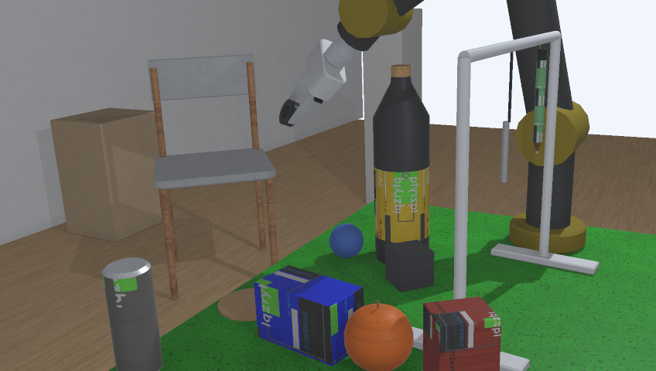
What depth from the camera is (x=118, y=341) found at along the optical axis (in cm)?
73.3

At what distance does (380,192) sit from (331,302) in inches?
12.02

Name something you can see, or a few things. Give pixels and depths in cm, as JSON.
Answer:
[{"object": "ball", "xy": [346, 240], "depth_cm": 104.3}]

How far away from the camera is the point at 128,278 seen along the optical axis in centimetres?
71.0

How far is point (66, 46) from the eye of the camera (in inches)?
127.07

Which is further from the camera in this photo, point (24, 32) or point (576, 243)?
point (24, 32)

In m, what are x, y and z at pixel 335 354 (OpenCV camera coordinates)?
(0.009, 0.197, 0.760)

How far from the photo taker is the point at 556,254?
40.28 inches

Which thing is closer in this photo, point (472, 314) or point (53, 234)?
point (472, 314)

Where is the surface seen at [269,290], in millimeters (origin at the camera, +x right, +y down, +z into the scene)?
(-72, 128, 797)

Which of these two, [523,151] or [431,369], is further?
[523,151]

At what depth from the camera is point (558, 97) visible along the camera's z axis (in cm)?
101.3

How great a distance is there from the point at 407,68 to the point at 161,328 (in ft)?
5.129

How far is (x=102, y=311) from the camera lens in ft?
7.710

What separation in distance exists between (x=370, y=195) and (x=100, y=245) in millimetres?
1350

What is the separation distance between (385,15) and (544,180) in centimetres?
36.6

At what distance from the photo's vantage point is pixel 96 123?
2898mm

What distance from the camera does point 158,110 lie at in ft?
8.503
